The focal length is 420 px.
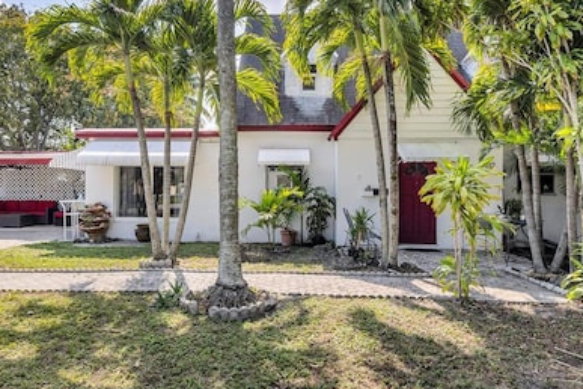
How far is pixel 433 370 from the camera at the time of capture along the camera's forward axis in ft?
19.3

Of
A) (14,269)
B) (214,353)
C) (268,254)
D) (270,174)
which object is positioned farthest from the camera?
(270,174)

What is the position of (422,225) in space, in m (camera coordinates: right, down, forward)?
(4.66, 1.08, 15.60)

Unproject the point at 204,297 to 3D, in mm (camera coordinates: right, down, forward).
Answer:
(-1737, 2007, 8299)

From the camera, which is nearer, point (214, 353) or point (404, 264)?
point (214, 353)

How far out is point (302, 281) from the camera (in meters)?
10.5

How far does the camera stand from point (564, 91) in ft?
29.3

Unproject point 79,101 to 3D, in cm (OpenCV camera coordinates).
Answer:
(-1938, -844, 3707)

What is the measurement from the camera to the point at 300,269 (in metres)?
11.9

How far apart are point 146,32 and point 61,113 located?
104ft

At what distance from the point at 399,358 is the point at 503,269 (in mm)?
7413

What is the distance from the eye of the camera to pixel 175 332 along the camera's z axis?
276 inches

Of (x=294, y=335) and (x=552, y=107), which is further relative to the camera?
(x=552, y=107)

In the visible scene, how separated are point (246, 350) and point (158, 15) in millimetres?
8678

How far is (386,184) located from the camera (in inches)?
471

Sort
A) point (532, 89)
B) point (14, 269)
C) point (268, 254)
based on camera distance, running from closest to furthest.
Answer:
point (532, 89) → point (14, 269) → point (268, 254)

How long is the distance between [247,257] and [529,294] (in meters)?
7.83

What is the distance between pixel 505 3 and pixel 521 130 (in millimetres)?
2947

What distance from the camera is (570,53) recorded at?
8.52 m

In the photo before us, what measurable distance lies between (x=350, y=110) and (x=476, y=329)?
9401 millimetres

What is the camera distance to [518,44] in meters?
9.19

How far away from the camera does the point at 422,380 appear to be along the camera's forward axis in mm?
5597
